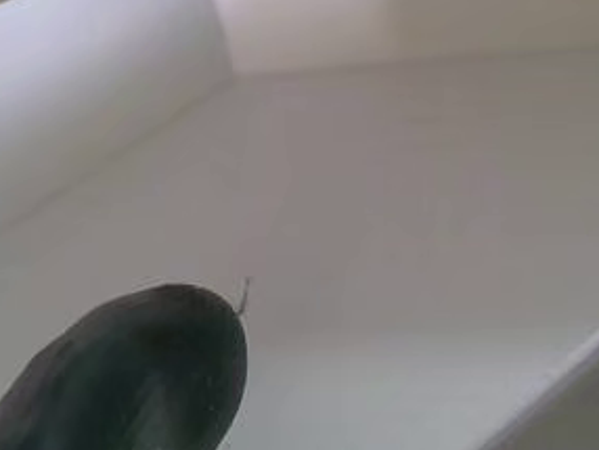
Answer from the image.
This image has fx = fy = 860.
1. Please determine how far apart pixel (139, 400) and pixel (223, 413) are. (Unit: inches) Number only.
1
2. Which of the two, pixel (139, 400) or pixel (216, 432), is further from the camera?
pixel (216, 432)
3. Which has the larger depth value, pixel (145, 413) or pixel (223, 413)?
pixel (223, 413)
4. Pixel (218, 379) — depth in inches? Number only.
4
